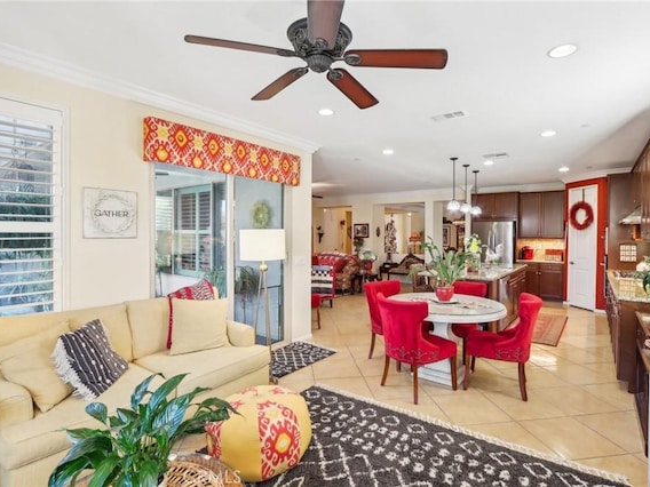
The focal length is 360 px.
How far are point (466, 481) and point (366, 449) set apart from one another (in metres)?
0.65

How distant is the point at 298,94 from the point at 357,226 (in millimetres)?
7607

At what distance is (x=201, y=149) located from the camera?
361cm

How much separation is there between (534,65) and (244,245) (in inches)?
109

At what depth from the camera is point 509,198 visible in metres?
8.12

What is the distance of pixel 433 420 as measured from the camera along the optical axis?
2796 millimetres

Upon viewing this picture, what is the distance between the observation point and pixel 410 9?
1.93 meters

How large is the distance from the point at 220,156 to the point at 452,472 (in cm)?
338

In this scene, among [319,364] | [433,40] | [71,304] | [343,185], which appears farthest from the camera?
[343,185]

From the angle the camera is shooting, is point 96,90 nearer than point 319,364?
Yes

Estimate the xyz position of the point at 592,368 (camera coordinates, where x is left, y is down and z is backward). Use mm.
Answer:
(-2958, 1385, -3849)

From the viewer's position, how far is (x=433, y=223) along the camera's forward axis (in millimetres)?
9486

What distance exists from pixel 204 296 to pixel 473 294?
3.01m

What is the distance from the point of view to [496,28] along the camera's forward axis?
2063mm

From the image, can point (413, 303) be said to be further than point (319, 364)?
No

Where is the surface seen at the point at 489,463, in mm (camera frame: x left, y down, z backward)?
(-1054, 1410, -2259)

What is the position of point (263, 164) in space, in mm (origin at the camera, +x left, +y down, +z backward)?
(708, -929, -4240)

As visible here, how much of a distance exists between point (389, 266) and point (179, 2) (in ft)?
30.6

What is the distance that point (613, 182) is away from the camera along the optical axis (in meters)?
6.15

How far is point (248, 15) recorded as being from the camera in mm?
2035

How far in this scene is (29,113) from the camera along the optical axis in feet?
8.79

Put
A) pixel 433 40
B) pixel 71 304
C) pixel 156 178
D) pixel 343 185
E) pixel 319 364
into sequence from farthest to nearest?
1. pixel 343 185
2. pixel 319 364
3. pixel 156 178
4. pixel 71 304
5. pixel 433 40

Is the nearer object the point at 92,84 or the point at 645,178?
the point at 92,84
